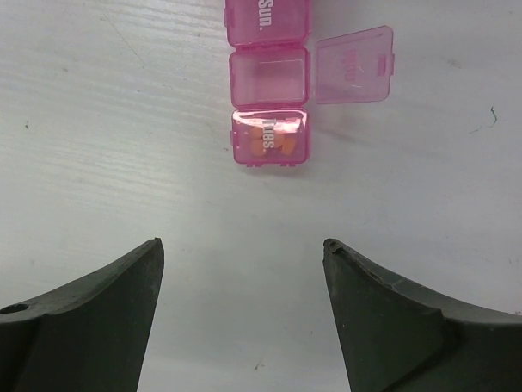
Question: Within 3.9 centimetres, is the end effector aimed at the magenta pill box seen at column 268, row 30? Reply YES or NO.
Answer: NO.

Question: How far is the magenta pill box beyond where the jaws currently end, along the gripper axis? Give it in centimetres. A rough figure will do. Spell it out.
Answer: Eight centimetres.

